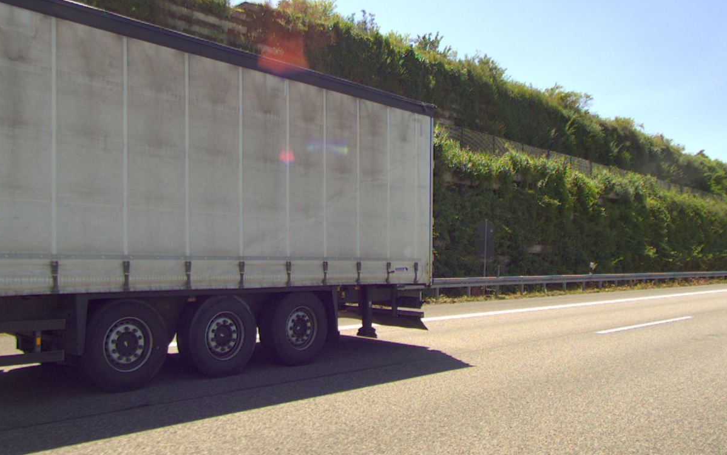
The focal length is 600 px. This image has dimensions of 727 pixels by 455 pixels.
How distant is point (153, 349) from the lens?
6668mm

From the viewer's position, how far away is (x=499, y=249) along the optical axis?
1198 inches

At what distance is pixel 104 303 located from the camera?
6568mm

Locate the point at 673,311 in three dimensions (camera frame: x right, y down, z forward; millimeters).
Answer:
(8518, 2271, 17868)

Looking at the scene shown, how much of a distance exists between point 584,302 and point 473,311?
555cm

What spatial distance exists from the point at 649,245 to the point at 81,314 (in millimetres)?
41566

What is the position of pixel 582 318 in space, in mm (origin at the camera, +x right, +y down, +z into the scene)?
(5230, 2141, 15293)

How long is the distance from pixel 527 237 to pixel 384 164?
76.5ft

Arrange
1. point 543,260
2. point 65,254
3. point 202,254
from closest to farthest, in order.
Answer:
point 65,254 < point 202,254 < point 543,260

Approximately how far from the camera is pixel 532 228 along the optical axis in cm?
3295

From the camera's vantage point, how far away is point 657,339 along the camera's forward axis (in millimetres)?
11661

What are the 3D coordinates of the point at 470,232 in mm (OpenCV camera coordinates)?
(4676, 263, 27838)

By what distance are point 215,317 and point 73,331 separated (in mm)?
1839

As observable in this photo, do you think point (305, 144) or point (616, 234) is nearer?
point (305, 144)

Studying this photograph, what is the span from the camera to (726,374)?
8262 millimetres

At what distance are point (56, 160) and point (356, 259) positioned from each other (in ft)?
15.0

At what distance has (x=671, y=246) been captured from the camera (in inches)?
1819

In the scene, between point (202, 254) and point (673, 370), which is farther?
point (673, 370)

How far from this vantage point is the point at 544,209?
3421 centimetres

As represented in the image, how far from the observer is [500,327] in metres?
13.1

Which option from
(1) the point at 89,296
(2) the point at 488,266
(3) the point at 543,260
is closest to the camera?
(1) the point at 89,296

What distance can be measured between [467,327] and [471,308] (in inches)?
201

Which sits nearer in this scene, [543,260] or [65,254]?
[65,254]
